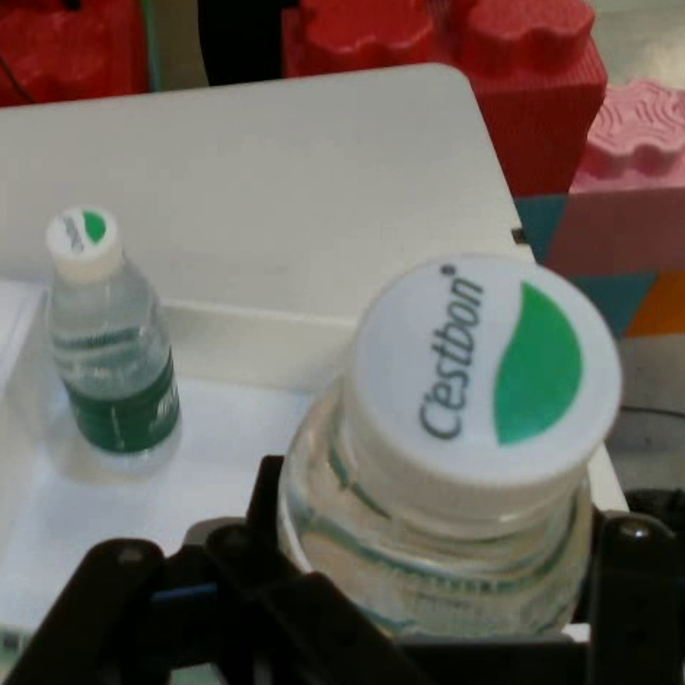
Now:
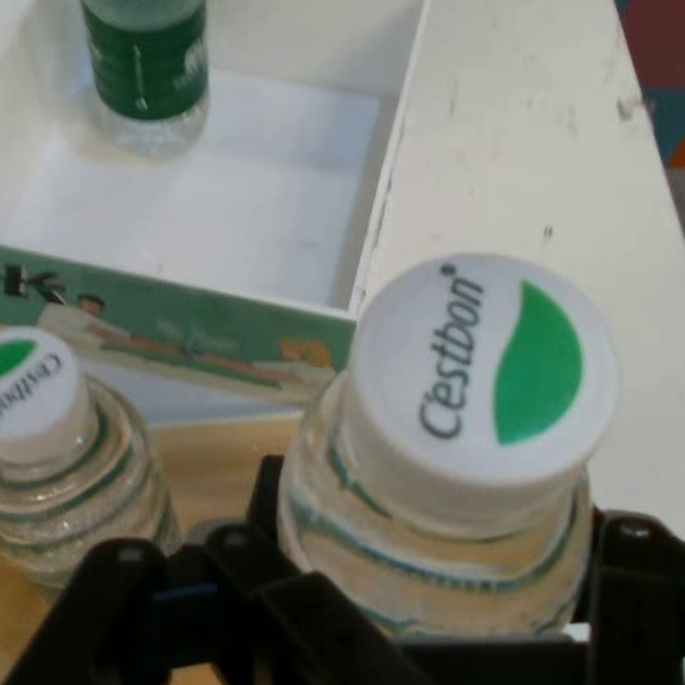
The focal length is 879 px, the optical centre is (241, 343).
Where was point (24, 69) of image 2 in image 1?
[11, 418]
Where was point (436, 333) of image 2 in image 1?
moved
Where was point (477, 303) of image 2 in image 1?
moved
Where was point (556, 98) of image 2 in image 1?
hidden
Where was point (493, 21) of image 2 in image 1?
hidden
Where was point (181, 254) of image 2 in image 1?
hidden
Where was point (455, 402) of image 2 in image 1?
moved
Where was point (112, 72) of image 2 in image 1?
[91, 423]
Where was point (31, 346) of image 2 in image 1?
out of view
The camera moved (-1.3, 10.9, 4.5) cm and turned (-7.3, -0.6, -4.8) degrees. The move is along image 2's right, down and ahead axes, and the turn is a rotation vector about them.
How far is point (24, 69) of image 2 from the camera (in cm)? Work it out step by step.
Same point in image 1: (11, 418)
Lens distortion: small
Without the rotation = (11, 418) rotated by (7.3, 0.6, 4.8) degrees = (20, 287)
Parallax in y = 287 - 69 = 218 px
Pixels from centre = 287 - 343 = -56 px
Depth = (focal length * move down - pixels from centre * move ahead) / parallax = (879 * 10.9 - (-56) * 4.5) / 218 = (9581.1 - (-252)) / 218 = 9833.1 / 218 = 45.1 cm
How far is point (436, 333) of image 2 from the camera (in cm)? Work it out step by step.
Same point in image 1: it moved, so can't triangulate
Estimated depth ~ 11.7 cm
